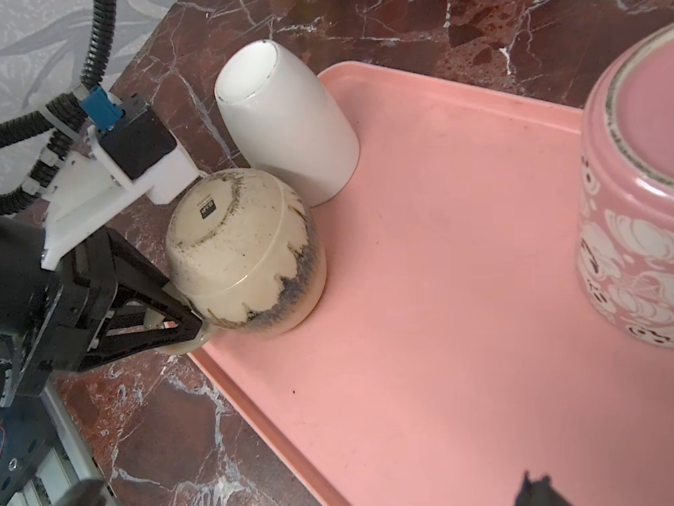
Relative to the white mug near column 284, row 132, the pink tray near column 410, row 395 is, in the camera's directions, 3.0 in to the right, 6.1 in down and 1.7 in back.
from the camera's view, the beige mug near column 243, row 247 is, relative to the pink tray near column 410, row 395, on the left.
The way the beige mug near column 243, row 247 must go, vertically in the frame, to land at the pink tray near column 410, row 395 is down.
